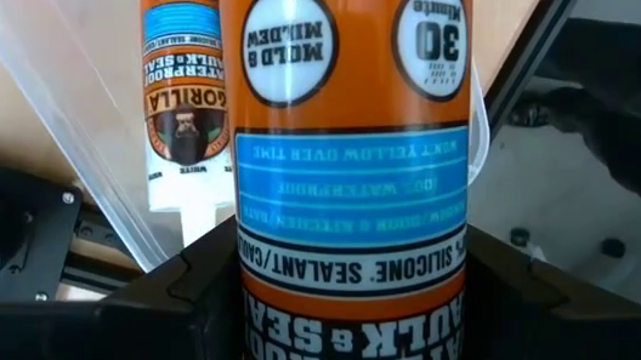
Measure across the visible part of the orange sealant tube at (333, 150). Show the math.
True size ≈ 4.0 cm
Edges: (234, 150), (466, 150)
Size in pixels = 466 - 234 = 232 px
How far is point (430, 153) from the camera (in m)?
0.06
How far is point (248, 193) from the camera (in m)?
0.07
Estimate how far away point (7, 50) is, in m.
0.31
